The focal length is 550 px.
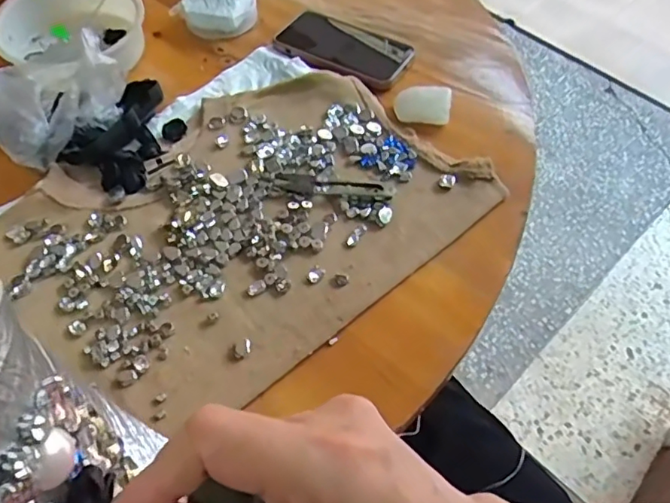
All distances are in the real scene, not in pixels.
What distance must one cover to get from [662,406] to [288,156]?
3.245ft

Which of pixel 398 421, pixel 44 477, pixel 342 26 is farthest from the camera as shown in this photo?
pixel 342 26

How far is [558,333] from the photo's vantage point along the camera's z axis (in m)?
1.195

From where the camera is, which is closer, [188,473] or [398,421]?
[188,473]

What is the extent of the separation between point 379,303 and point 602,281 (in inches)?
39.68

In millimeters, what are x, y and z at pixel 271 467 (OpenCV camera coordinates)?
(-18, 61, 156)

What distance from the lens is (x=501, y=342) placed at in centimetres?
119.1

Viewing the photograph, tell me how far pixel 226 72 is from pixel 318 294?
11.40 inches

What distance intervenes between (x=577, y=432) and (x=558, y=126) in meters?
0.835

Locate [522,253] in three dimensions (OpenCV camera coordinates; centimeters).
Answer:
(44.8, 0.4, 132.1)

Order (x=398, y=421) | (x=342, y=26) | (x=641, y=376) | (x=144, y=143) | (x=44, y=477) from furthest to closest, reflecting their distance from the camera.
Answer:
(x=641, y=376), (x=342, y=26), (x=144, y=143), (x=398, y=421), (x=44, y=477)

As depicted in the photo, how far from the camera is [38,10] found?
1.945ft

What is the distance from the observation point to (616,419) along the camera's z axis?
1080mm

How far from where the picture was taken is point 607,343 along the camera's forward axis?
1.169 m

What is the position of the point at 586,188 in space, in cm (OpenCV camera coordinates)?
(63.8, -15.9, 140.4)

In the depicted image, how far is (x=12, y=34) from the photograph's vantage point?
22.66 inches

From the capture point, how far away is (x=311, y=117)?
0.527m

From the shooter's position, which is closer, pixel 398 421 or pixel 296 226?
pixel 398 421

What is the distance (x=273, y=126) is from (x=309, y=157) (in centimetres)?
5.0

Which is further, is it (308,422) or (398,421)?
(398,421)

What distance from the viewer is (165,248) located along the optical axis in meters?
0.445

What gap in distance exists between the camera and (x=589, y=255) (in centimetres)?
129.1
